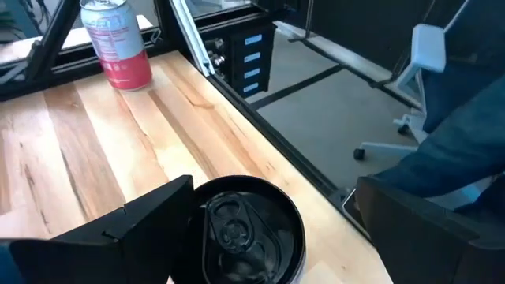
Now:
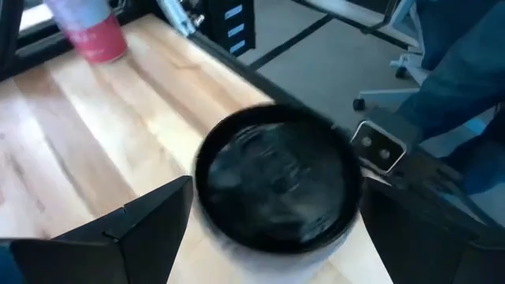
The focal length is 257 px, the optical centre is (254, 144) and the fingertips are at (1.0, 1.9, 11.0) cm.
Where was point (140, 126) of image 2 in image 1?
[150, 155]
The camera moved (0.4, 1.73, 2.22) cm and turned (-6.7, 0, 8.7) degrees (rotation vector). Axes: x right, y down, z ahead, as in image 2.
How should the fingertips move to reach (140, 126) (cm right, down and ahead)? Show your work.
Match in image 1: (150, 155)
Lens distortion: small
Corrected for the turn = (150, 155) rotated by (6.7, 0, -8.7) degrees = (151, 141)
Shift in y = 141 - 126 = 15 px
Pixels from centre = 141 - 144 = -3 px
Depth = (focal length * move down - pixels from centre * move ahead) / shift = (257 * 1.73 - (-3) * 2.22) / 15 = (444.61 - (-6.66)) / 15 = 451.27 / 15 = 30.1 cm
Right of the camera = (x - centre x) * depth / focal length = (140 - 254) * 30.1 / 257 = -13.4 cm
Down from the camera = (y - centre y) * depth / focal length = (126 - 144) * 30.1 / 257 = -2.1 cm
Offset = (right, down, depth) - fingertips = (-13.4, -2.1, 30.1) - (1.0, 1.9, 11.0) = (-14.4, -4.0, 19.1) cm
Between the fingers? no
